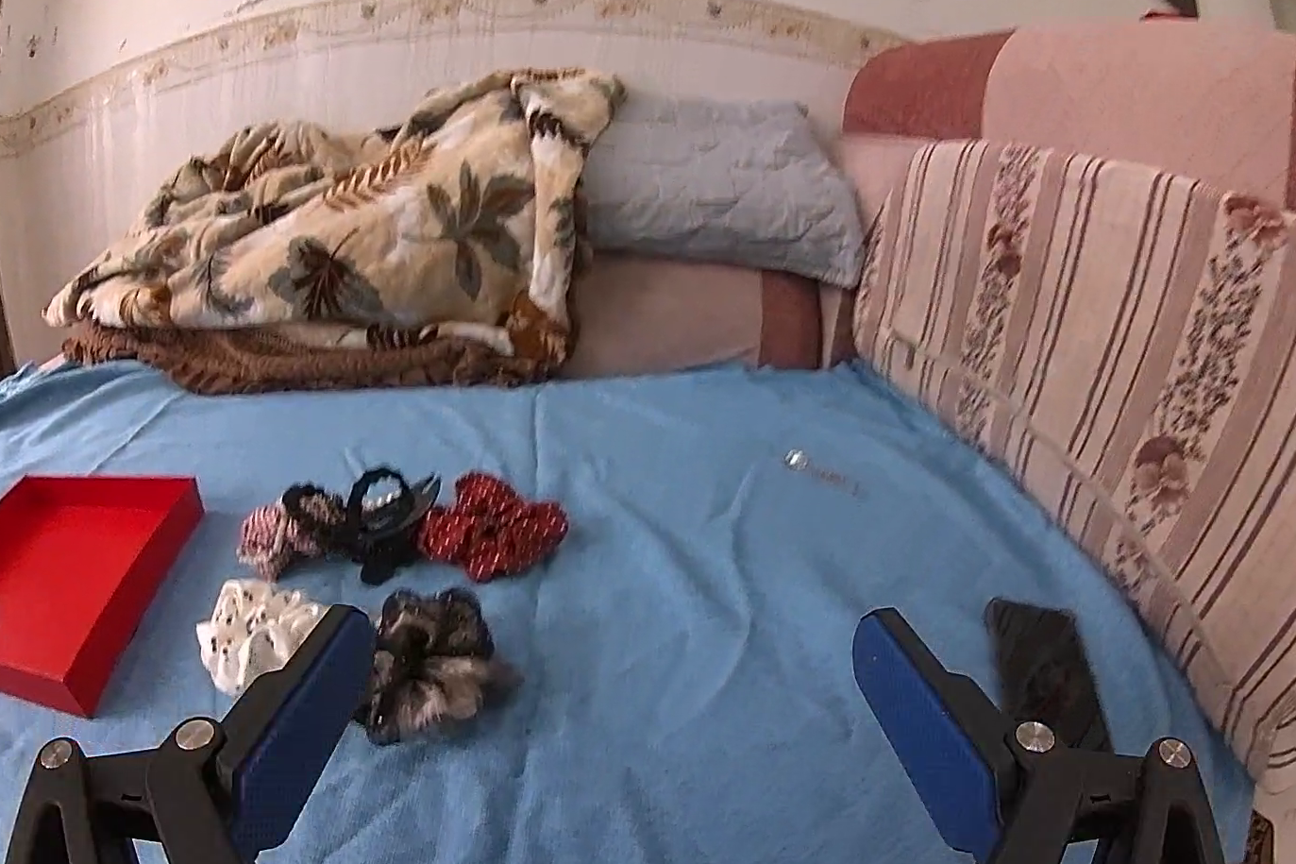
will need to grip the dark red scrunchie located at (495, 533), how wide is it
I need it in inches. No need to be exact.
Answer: 3
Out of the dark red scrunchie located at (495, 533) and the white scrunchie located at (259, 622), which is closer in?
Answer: white scrunchie
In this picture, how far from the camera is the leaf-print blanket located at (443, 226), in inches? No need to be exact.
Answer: 24
